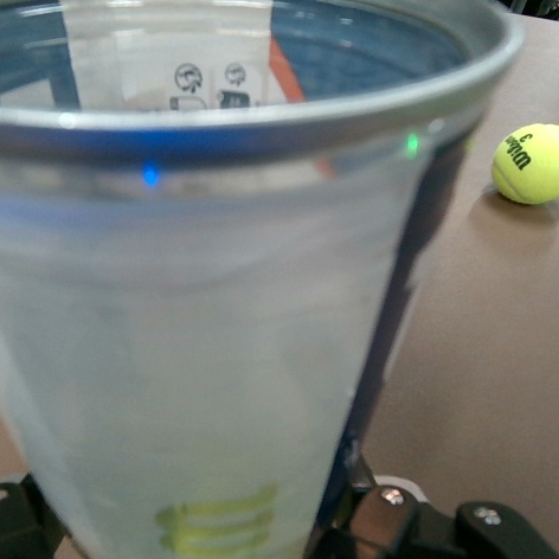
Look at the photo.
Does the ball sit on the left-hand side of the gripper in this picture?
no
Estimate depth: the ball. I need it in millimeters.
approx. 374 millimetres
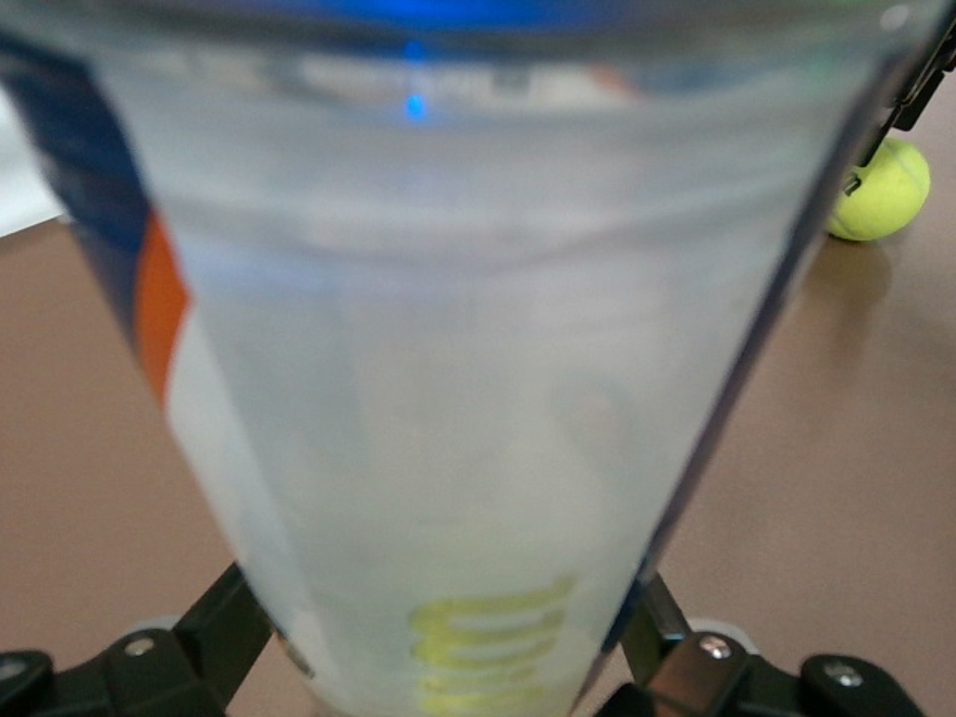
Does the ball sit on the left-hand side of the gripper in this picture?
no
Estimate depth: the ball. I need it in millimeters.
approx. 369 millimetres
